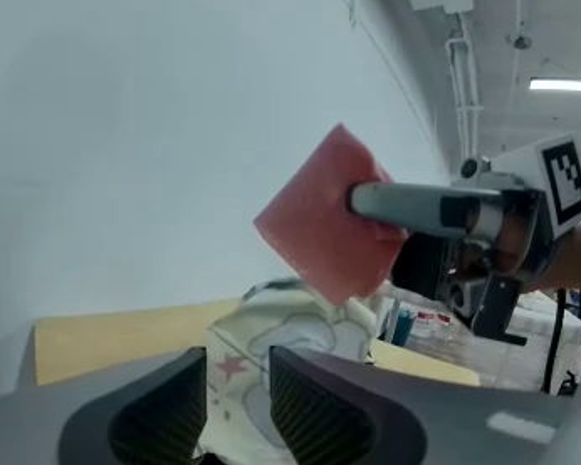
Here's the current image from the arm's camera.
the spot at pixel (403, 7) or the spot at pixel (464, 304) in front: the spot at pixel (464, 304)
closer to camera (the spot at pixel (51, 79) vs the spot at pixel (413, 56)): the spot at pixel (51, 79)
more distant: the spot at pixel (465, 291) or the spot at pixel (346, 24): the spot at pixel (346, 24)
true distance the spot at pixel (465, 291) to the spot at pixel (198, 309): 550 mm
